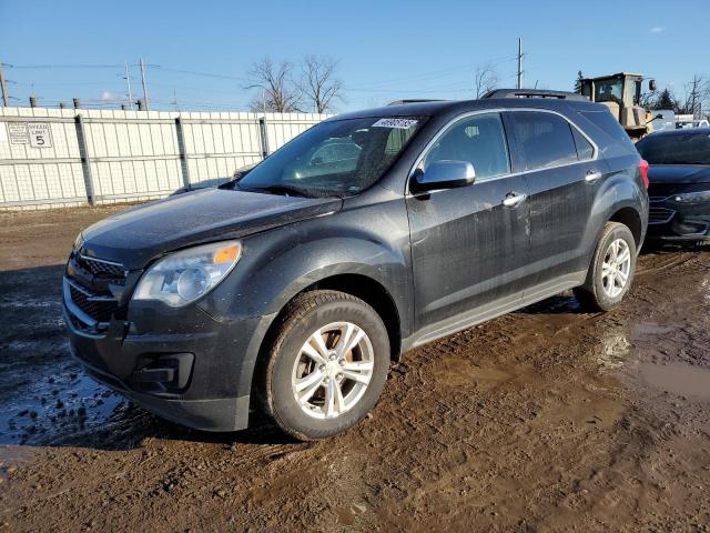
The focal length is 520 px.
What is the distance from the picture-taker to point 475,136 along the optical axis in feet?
11.8

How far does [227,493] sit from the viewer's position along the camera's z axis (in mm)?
2477

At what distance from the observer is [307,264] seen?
8.69 feet

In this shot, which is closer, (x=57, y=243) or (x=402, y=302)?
(x=402, y=302)

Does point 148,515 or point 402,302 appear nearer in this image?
point 148,515

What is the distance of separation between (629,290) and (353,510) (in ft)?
14.1

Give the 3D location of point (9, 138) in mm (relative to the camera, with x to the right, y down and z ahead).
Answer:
(-9471, -3512, 14375)

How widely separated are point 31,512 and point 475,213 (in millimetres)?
2862

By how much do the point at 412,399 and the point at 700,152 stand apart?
21.3ft

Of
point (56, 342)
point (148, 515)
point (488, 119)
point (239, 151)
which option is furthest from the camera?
point (239, 151)

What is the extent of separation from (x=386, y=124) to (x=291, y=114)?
17.3 m

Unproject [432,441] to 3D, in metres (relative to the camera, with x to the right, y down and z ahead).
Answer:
(0.42, 0.95, 2.84)

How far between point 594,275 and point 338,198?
2583 millimetres

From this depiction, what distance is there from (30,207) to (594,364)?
1595 centimetres

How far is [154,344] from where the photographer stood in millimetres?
2447

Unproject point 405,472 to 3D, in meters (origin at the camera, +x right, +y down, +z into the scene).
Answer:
(0.25, 1.01, 2.57)

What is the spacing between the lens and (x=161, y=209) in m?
3.29

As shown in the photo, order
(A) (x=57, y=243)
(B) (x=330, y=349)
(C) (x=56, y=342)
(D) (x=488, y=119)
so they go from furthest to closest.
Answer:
(A) (x=57, y=243) > (C) (x=56, y=342) > (D) (x=488, y=119) > (B) (x=330, y=349)

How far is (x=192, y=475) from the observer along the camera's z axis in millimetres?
2629

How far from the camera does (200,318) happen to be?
95.6 inches

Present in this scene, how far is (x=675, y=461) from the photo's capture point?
102 inches

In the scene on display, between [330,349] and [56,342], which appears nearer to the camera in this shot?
[330,349]

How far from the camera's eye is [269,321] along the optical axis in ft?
8.34
